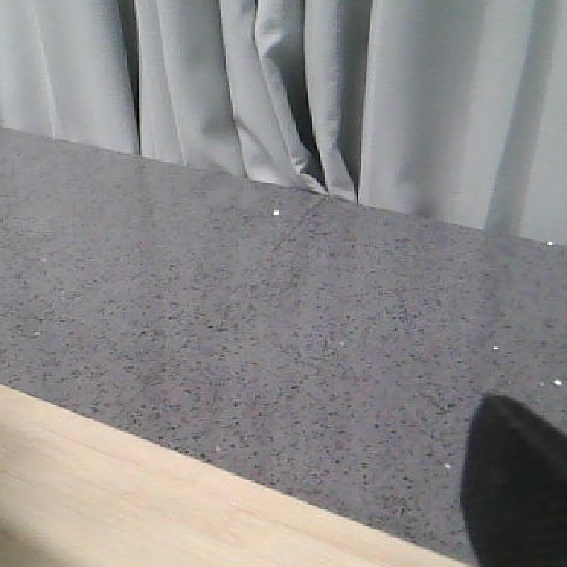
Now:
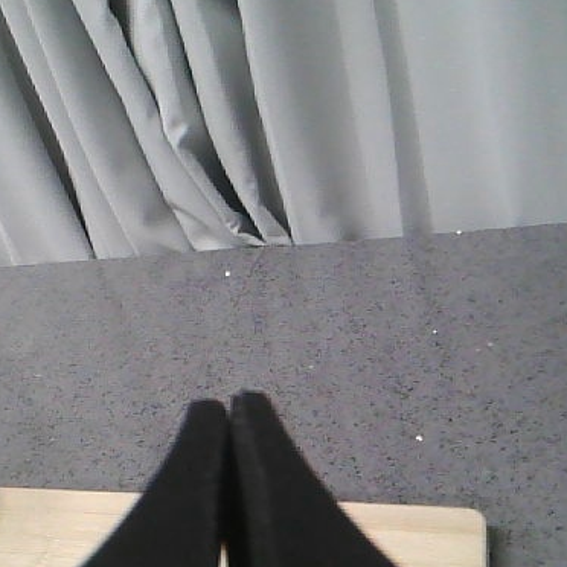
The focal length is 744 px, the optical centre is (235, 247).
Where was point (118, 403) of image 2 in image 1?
[117, 316]
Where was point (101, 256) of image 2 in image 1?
[146, 154]
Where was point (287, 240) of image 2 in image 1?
[352, 196]
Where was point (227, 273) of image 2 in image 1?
[276, 212]
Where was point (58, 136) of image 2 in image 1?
[137, 7]
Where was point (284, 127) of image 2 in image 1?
[391, 67]
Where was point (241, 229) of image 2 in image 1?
[305, 169]
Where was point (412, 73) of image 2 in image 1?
[560, 46]
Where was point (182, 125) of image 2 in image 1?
[276, 32]
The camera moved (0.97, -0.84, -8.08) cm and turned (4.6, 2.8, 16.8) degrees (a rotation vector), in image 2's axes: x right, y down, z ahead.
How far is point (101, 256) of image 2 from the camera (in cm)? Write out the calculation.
Same point in image 1: (146, 154)
Lens distortion: small
Without the rotation = (146, 154) rotated by (-4.6, -2.8, -16.8) degrees = (95, 248)
Parallax in y = 248 - 256 = -8 px, too small to triangulate
Estimated depth ≈ 82.5 cm
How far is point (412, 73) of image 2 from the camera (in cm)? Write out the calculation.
Same point in image 1: (560, 46)
Lens distortion: small
Without the rotation = (560, 46) rotated by (-4.6, -2.8, -16.8) degrees = (451, 35)
Parallax in x = 451 - 412 = 39 px
Pixels from centre = 451 - 235 = 216 px
Depth = (focal length * move right - pixels from centre * move ahead) / parallax = (744 * 0.97 - 216 * (-8.08)) / 39 = (721.68 - (-1745.28)) / 39 = 2466.96 / 39 = 63.3 cm
